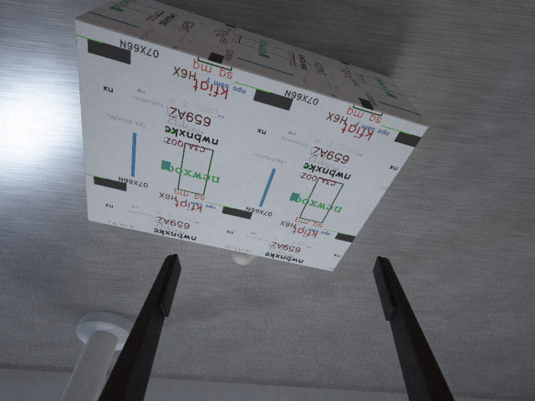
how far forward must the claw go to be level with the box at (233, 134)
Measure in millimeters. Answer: 119mm
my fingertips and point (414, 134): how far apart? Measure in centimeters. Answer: 15.2cm
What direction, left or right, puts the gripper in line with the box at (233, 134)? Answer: left
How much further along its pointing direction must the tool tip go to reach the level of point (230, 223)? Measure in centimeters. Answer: 11.7cm
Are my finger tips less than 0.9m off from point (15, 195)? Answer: yes
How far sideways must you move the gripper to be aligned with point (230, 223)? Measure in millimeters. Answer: left 37mm
